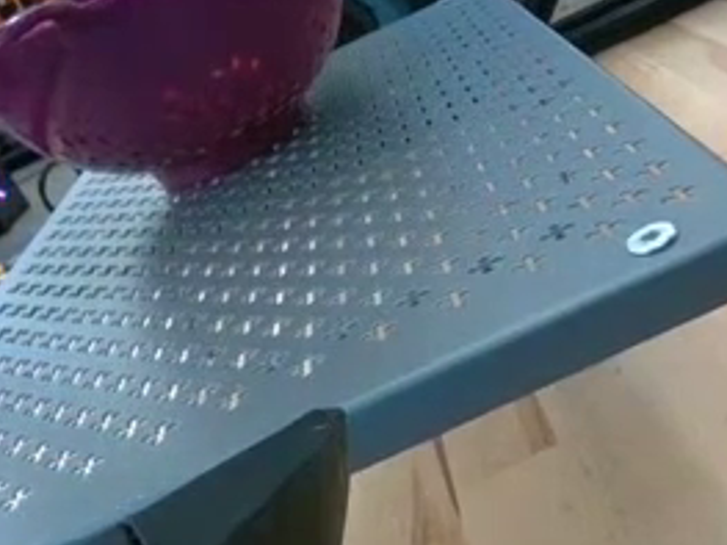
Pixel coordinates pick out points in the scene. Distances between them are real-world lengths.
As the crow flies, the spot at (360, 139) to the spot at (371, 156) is 2.0 cm.
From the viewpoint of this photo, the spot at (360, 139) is 28.5 cm away.
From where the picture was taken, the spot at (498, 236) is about 18.5 cm away.
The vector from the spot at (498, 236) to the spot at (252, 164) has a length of 14.0 cm.
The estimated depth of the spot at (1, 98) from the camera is 28.6 cm.
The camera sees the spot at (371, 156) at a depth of 26.7 cm.
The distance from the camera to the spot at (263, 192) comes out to 28.2 cm.
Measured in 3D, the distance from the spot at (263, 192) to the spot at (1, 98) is 8.2 cm.
